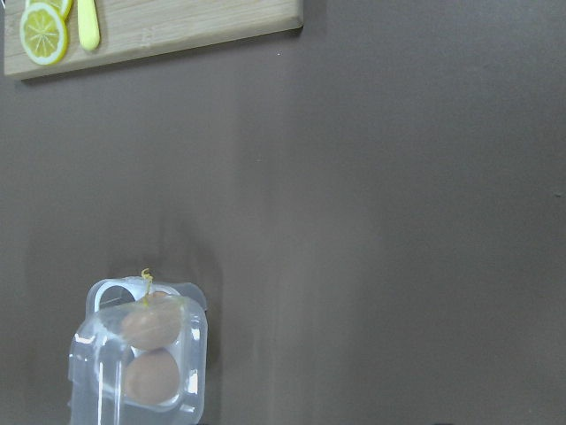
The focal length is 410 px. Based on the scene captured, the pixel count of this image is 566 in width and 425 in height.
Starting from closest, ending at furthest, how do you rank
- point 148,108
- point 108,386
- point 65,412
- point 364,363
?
1. point 108,386
2. point 364,363
3. point 148,108
4. point 65,412

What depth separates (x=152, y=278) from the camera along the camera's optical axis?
1.255ft

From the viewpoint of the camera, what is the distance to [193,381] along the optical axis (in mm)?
318

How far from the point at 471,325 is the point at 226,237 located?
20.3 centimetres

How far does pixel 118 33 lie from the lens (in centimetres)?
38.0

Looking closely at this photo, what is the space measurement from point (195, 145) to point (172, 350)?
6.89 inches

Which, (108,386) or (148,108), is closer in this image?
(108,386)

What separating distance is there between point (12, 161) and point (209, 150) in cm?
25.0

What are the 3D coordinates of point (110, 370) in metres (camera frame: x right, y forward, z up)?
(-0.099, 0.231, -0.090)

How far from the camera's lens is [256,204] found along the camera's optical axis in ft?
1.138

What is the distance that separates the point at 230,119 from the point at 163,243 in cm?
13.1

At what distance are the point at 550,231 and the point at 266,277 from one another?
0.686ft

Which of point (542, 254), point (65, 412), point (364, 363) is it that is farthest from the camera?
point (65, 412)

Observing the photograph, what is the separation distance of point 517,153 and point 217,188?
0.765 feet

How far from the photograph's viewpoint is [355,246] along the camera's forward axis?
0.317 metres

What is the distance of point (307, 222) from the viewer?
331 mm

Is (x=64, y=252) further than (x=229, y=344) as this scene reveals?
Yes

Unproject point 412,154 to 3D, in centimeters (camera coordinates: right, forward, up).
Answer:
(9.5, 30.3, 4.2)

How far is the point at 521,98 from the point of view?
27.8 centimetres

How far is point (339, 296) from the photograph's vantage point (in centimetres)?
32.1

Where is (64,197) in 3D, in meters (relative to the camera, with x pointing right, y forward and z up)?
(-0.228, 0.424, 0.015)

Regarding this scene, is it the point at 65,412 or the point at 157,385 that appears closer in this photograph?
the point at 157,385

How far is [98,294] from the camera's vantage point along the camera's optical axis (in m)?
0.363
